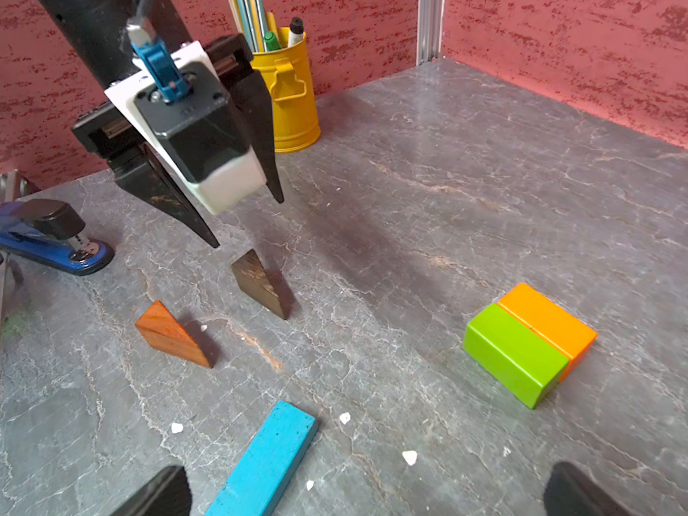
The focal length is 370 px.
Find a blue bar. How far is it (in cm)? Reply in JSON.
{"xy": [254, 488], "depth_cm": 21.2}
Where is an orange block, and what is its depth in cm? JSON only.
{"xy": [548, 317], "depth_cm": 25.8}
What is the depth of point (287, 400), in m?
0.26
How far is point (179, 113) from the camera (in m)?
0.14
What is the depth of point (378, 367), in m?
0.28
